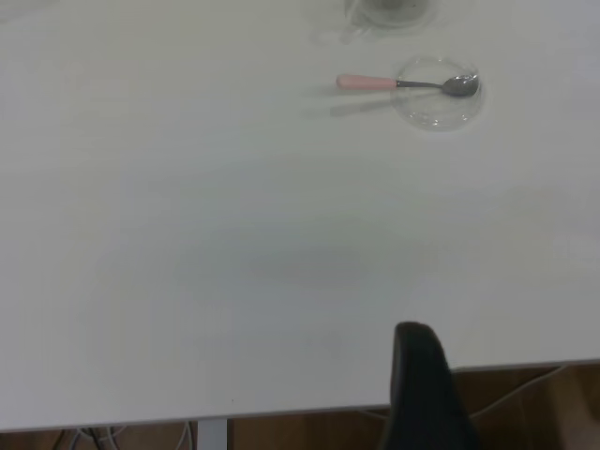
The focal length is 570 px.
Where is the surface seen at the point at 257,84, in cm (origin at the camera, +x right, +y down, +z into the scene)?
(-5.0, -14.9, 58.3)

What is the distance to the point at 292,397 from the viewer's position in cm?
44.9

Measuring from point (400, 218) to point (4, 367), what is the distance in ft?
1.154

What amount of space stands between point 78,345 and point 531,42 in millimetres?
521

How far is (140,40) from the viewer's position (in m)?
0.610

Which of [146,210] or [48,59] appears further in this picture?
[48,59]

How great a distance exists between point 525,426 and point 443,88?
0.841 metres

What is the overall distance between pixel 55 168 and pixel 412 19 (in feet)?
1.283

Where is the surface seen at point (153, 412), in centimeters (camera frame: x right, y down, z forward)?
(-11.8, 14.0, 44.8)

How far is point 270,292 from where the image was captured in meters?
0.486

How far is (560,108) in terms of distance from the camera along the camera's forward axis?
0.560 meters

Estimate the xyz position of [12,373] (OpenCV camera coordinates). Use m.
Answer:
(-0.235, 0.113, 0.463)

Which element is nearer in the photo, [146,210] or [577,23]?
[146,210]

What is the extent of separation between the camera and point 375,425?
115.1 cm

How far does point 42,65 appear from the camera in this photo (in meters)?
0.599

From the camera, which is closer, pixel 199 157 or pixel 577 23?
pixel 199 157

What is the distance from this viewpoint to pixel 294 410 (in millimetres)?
447

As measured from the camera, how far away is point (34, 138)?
1.837 feet

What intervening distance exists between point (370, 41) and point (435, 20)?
0.075 m

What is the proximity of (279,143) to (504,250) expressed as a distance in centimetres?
22.7

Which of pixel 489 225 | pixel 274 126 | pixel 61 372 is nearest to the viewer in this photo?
pixel 61 372

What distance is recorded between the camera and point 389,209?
517 millimetres

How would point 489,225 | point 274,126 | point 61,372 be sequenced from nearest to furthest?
point 61,372 → point 489,225 → point 274,126
